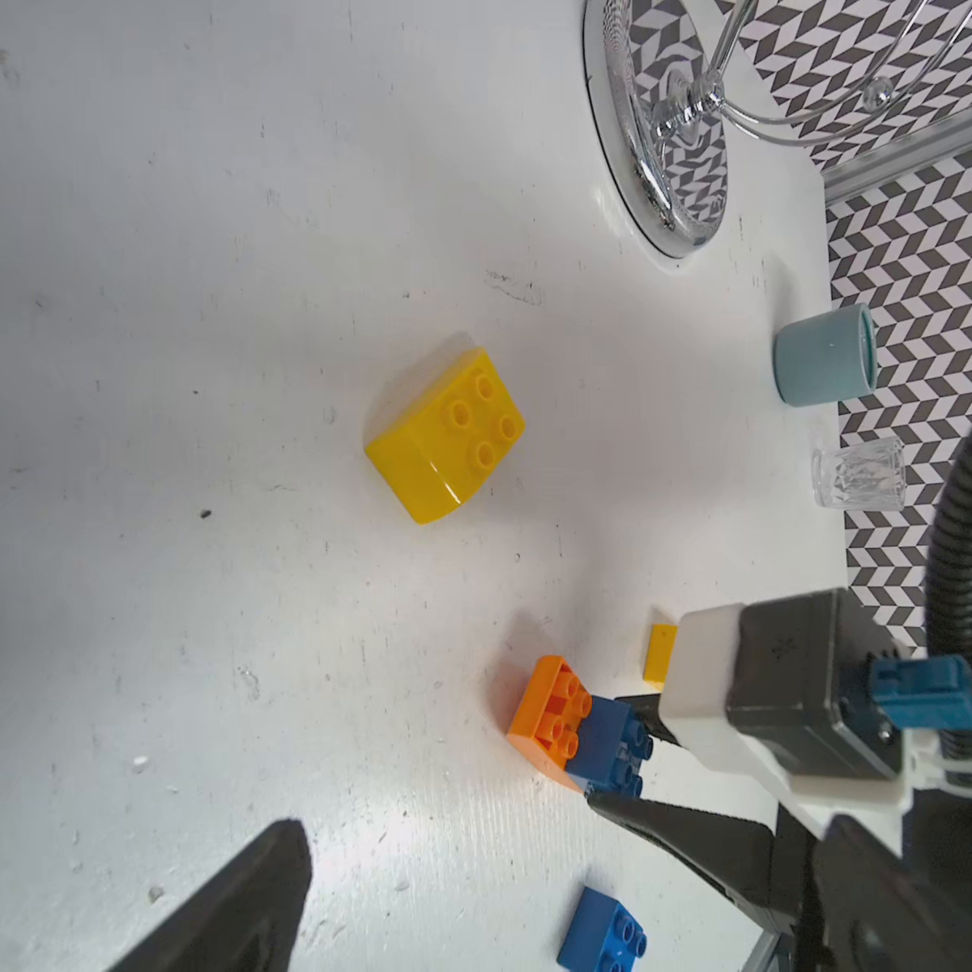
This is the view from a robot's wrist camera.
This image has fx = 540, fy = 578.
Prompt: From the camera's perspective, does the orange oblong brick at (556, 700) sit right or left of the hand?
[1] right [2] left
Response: [1]

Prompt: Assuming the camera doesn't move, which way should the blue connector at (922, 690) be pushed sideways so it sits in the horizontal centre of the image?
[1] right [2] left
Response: [2]

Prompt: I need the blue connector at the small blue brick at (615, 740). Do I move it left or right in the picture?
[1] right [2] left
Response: [2]

